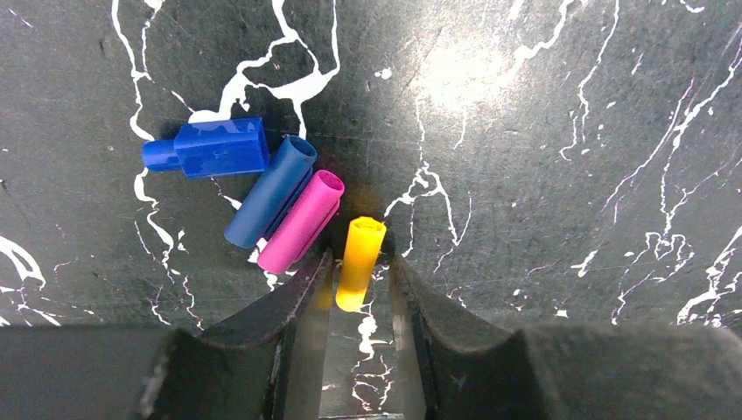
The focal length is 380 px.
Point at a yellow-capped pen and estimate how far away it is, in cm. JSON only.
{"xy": [367, 231], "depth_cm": 12.9}
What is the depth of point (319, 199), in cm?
12.0
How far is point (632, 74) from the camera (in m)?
0.114
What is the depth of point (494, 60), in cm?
10.8
